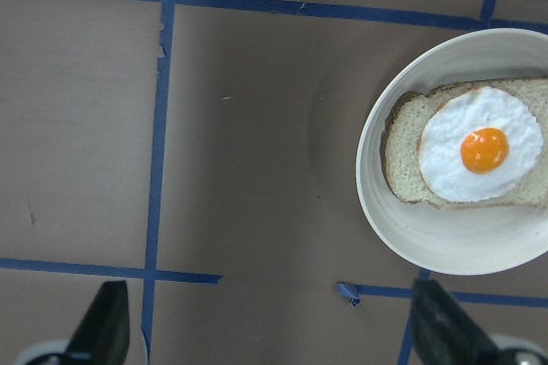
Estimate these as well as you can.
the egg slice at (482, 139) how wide around 9.2 centimeters
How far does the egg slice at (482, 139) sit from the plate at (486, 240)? around 10.2 centimeters
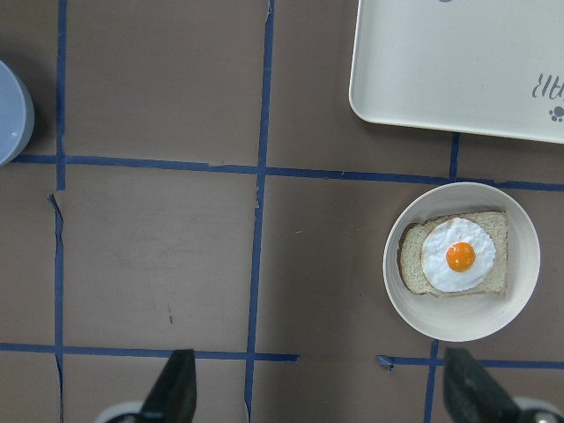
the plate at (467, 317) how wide around 19.6 centimeters
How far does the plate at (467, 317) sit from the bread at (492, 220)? around 12.9 centimeters
